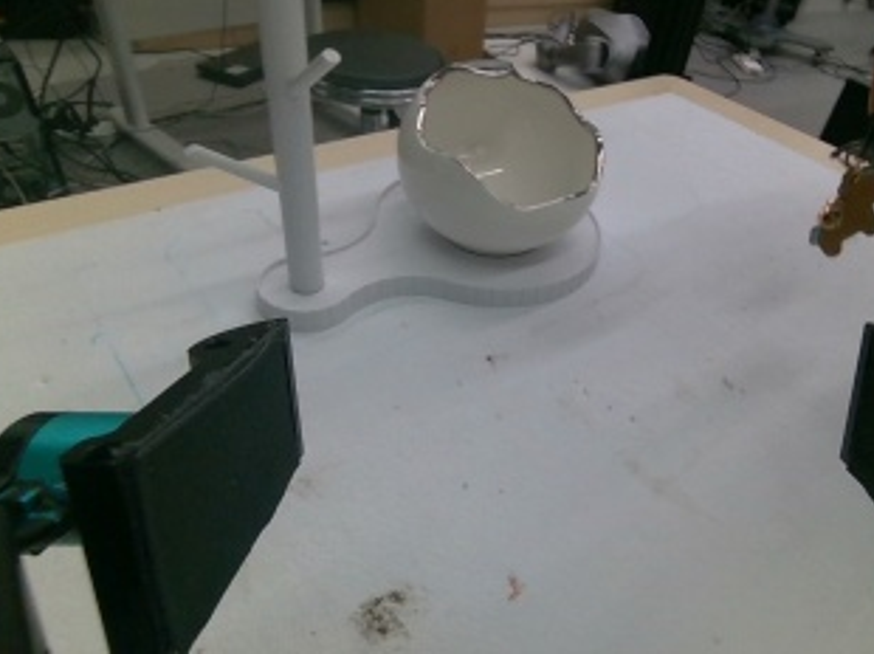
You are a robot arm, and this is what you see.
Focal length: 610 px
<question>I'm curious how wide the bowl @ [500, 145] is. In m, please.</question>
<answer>About 0.135 metres</answer>
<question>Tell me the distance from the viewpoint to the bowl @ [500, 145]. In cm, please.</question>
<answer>About 44.7 centimetres</answer>
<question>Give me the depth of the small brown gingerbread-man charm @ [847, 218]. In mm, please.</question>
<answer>About 355 millimetres</answer>
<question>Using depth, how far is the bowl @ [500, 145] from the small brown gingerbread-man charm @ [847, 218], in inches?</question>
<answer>About 9.2 inches</answer>
